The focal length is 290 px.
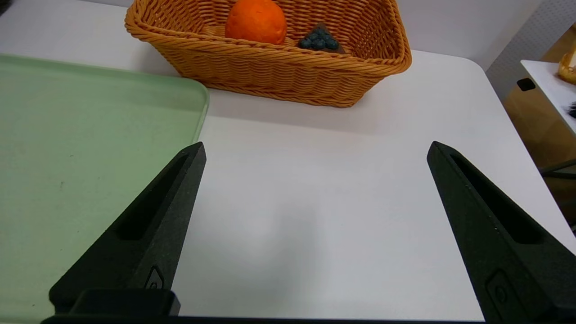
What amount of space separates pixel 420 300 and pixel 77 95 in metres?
0.412

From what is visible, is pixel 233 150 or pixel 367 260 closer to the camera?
pixel 367 260

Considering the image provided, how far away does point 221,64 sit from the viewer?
31.8 cm

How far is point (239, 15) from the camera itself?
335 mm

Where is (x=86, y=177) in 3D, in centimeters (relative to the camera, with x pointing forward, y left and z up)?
(27.3, 19.1, -1.0)

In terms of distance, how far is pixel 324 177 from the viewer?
310 mm

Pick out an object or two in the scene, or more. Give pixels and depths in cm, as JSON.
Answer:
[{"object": "bare white table", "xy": [314, 202], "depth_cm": 28.9}, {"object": "orange-tan basket", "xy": [270, 77], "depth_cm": 33.3}, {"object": "dark chocolate cake slice", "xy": [321, 42], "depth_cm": 34.6}]

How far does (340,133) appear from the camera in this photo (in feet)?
1.159

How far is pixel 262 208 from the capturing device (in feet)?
0.910

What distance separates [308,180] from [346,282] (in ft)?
0.349

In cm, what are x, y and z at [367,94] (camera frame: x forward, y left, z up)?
(40.4, -10.6, 9.9)

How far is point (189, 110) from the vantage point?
340 millimetres

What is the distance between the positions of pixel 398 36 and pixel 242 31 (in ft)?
0.582

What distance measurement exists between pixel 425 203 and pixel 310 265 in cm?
14.4

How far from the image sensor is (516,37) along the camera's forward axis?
3.863 ft

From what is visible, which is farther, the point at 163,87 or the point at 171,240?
the point at 163,87

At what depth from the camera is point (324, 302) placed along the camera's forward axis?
0.232m

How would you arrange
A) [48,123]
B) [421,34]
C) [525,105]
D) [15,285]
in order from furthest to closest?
[525,105], [421,34], [48,123], [15,285]
